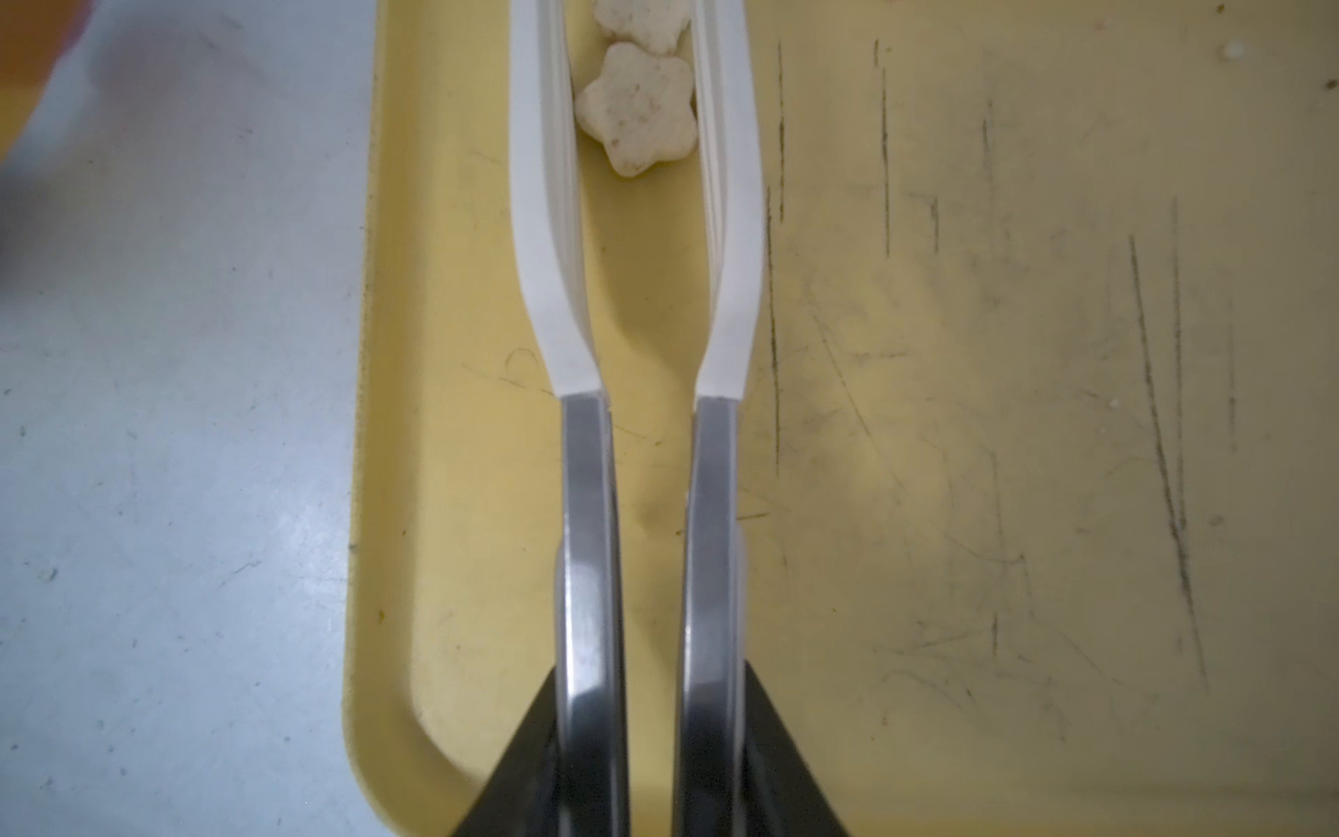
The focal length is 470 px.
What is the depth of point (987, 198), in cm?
12.5
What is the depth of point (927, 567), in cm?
12.3
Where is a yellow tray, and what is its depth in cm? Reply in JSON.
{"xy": [992, 521], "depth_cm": 12.4}
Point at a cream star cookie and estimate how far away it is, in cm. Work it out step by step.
Pixel: (634, 109)
Edges: (631, 44), (639, 172)
Size in the image = √((639 - 631)² + (172 - 44)²) = 128 px
Actual size ≈ 3.0 cm
Distance from the camera = focal length · actual size / size in the image = 470 · 3.0 / 128 = 11.0 cm
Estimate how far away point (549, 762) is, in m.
0.063
